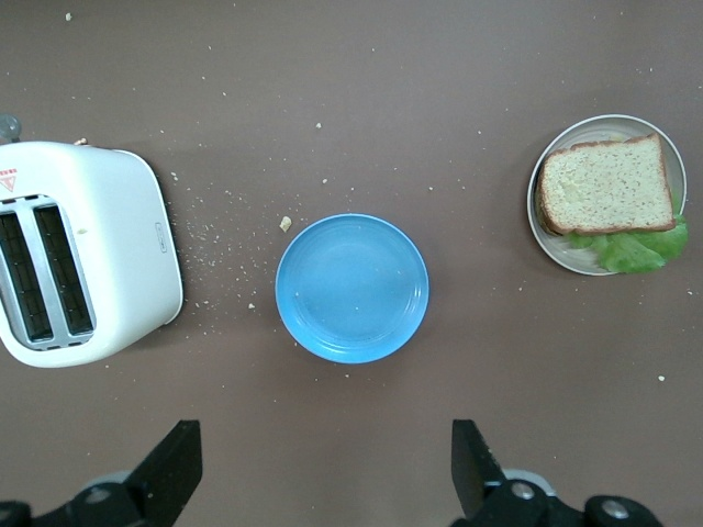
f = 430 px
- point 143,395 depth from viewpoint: 0.600 m
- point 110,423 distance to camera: 0.608 m
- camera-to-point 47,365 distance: 0.418 m
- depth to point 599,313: 0.576 m
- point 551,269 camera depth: 0.567 m
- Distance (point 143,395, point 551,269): 0.593 m
